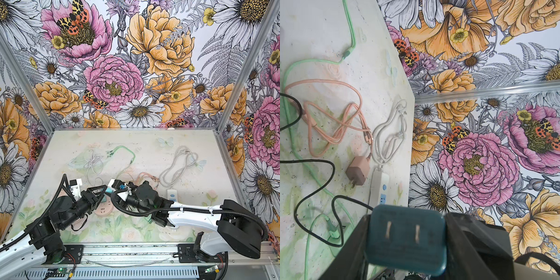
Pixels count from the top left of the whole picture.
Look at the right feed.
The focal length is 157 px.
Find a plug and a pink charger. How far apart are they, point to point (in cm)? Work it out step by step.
Plug: at (404, 227), depth ≈ 7.9 cm
Pink charger: at (357, 171), depth ≈ 32.0 cm
Difference in the image plane ≈ 10.3 cm
Depth difference = 32.0 - 7.9 = 24.1 cm
Distance = sqrt(difference in the image plane^2 + depth difference^2) = sqrt(10.3^2 + 24.1^2) = 26.2 cm
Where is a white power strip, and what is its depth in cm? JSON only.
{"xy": [380, 186], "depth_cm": 40.5}
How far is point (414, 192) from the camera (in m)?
0.806
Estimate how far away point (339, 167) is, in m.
0.303
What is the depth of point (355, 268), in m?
0.066
